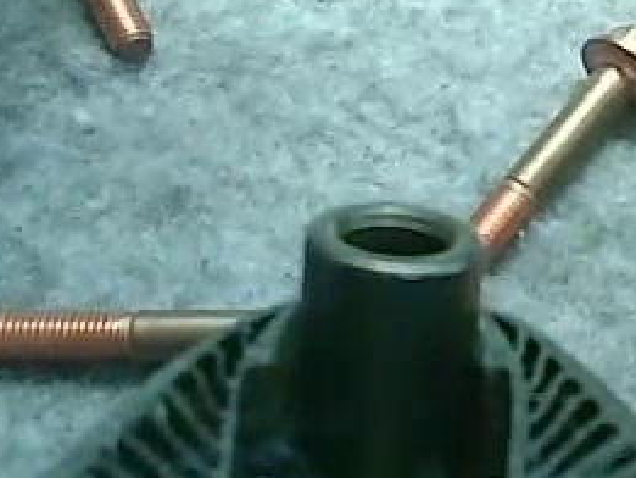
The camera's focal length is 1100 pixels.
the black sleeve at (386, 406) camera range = 116 millimetres.
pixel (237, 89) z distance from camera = 242 millimetres.
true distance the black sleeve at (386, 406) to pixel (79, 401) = 108 millimetres.
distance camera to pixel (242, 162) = 234 millimetres.
